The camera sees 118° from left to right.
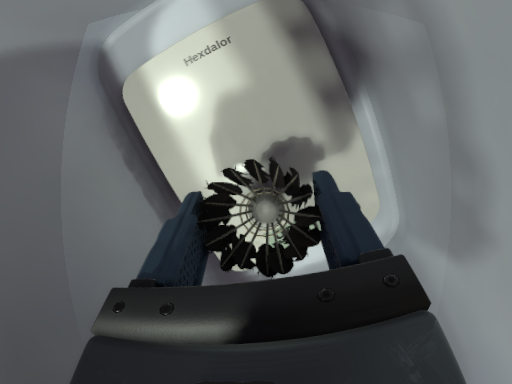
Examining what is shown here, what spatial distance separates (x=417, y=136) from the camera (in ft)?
0.48

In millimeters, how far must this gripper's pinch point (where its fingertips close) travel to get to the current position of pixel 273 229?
37

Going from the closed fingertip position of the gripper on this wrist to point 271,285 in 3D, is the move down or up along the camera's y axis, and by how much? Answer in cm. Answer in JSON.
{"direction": "down", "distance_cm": 2.0}

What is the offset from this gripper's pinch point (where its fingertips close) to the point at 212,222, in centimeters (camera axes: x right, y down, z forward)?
(-2.8, 1.3, -0.9)

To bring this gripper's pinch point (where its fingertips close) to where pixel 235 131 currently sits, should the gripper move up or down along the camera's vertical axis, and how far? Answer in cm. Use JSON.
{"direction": "up", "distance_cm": 5.4}

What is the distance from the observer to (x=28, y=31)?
92mm

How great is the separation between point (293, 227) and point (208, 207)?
2.21 inches

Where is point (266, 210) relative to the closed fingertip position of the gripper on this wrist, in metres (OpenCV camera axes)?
(0.006, 0.009, 0.040)

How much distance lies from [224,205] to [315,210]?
0.06 m

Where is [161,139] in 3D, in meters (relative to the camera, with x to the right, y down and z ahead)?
(-0.080, -0.045, 0.197)

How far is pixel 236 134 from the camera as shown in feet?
0.64

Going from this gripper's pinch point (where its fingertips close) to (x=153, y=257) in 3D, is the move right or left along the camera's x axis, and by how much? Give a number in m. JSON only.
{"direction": "left", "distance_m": 0.046}

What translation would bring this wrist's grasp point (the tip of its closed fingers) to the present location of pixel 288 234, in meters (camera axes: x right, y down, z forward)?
(0.019, 0.022, 0.007)

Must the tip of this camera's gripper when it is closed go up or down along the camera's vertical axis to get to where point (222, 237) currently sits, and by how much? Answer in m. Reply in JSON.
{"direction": "down", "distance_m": 0.022}

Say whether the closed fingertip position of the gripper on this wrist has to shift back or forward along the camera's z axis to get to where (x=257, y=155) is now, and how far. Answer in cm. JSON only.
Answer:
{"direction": "forward", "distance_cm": 4.7}

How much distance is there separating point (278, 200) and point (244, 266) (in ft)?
0.23

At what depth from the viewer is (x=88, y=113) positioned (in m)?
0.17

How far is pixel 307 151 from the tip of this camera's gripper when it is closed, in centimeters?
7.1

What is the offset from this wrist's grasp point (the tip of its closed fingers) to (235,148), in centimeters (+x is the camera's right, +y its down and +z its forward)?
(-1.9, -4.1, 4.6)

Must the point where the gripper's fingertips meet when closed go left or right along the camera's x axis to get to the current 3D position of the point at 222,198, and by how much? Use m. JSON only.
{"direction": "left", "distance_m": 0.022}
